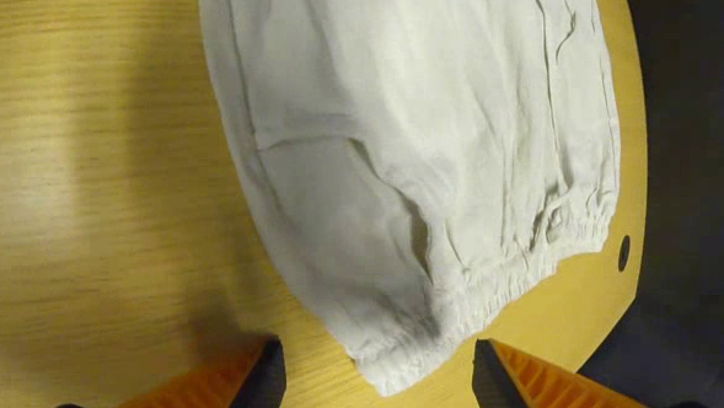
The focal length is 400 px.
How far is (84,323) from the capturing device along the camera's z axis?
10.4 cm

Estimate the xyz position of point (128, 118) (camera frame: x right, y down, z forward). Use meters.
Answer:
(-0.075, -0.030, 0.108)

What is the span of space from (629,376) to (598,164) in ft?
1.64

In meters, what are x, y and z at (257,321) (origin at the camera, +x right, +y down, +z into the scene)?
(-0.041, 0.053, 0.146)

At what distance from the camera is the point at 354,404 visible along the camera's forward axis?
18.5 centimetres

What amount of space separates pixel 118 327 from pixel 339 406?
120mm

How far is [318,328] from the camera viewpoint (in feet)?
0.54

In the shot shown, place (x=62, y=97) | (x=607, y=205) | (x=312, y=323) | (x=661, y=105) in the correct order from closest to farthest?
1. (x=62, y=97)
2. (x=312, y=323)
3. (x=607, y=205)
4. (x=661, y=105)

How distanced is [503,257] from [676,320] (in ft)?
1.76

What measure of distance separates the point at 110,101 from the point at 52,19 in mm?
41

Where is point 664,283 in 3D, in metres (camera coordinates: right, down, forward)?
(0.491, 0.158, 0.496)

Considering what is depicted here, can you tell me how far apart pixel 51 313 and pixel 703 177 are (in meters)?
0.67

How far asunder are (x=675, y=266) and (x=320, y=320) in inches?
23.74

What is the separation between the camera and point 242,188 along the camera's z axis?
5.38 inches

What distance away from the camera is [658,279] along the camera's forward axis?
1.661 feet

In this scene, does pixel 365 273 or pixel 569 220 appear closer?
pixel 365 273

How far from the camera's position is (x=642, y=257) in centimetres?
53.3

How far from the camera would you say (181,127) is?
120 mm

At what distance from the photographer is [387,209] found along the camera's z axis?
16.6 cm

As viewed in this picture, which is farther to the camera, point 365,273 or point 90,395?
point 365,273

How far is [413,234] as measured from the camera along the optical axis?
0.17 meters

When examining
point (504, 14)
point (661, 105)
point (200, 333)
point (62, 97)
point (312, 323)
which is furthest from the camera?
point (661, 105)

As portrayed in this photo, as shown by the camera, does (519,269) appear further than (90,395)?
Yes
